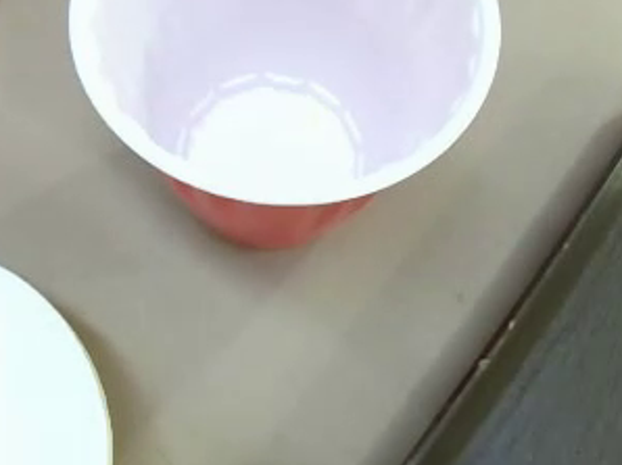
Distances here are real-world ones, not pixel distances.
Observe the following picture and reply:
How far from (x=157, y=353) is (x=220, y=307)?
0.026m

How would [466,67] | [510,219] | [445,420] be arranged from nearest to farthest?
[466,67]
[445,420]
[510,219]

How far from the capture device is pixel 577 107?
0.282 metres

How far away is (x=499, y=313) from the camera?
0.258 m

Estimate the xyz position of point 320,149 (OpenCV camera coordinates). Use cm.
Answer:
(0.3, -2.9, 26.2)

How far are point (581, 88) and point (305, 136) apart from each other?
0.370 ft

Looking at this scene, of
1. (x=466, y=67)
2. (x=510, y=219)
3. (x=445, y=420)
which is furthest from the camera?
(x=510, y=219)

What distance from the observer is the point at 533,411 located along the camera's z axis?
0.247 m

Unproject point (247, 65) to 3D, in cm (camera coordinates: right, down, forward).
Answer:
(-2.2, -5.8, 25.7)

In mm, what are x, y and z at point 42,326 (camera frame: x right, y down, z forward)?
(-73, 24, 197)

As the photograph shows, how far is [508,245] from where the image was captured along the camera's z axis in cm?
26.5

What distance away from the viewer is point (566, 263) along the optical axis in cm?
25.2

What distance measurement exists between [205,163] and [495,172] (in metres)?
0.104

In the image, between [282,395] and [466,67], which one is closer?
[466,67]

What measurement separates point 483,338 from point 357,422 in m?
0.052

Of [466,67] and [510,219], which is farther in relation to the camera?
[510,219]

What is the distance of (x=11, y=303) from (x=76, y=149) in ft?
0.267

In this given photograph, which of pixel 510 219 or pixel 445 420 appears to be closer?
pixel 445 420

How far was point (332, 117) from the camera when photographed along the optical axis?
263 mm

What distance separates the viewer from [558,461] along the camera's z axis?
0.243 m

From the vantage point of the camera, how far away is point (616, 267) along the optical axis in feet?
0.865

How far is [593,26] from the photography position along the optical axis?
293 millimetres

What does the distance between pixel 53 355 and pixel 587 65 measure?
226 mm
